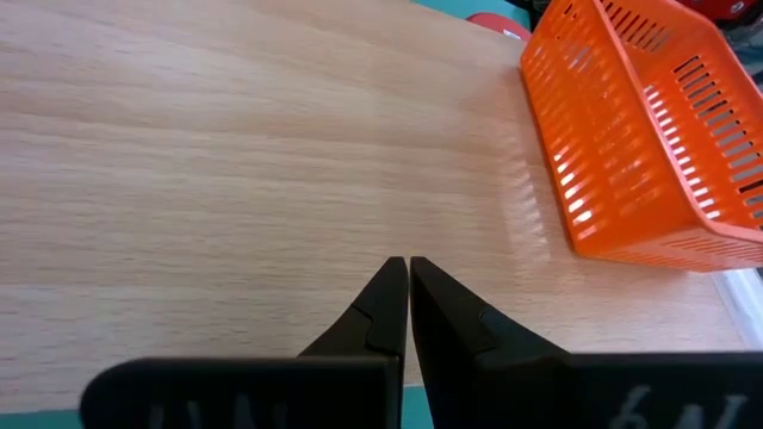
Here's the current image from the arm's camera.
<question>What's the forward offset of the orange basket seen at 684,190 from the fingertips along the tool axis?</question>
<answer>0.9 inches</answer>
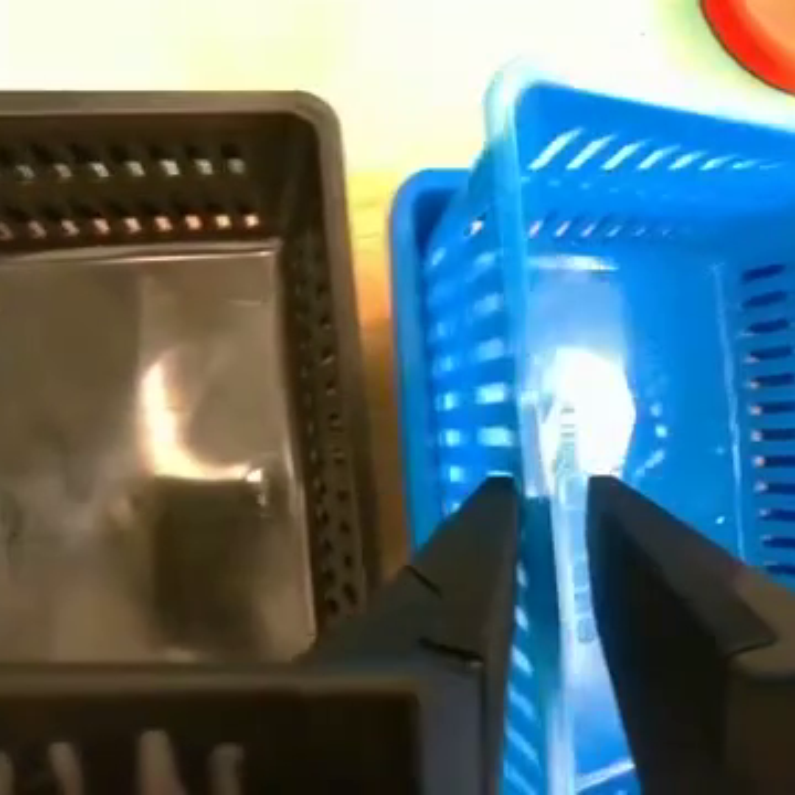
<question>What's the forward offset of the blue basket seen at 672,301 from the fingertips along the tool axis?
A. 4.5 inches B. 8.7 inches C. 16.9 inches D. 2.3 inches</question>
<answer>A. 4.5 inches</answer>
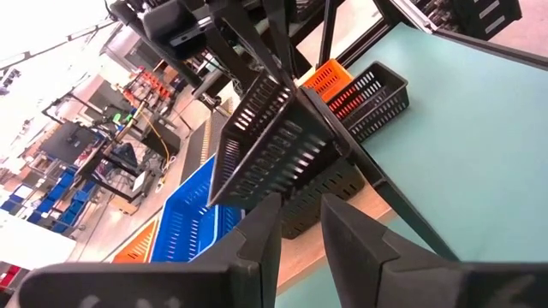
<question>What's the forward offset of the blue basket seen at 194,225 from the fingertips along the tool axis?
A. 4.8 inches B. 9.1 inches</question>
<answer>B. 9.1 inches</answer>
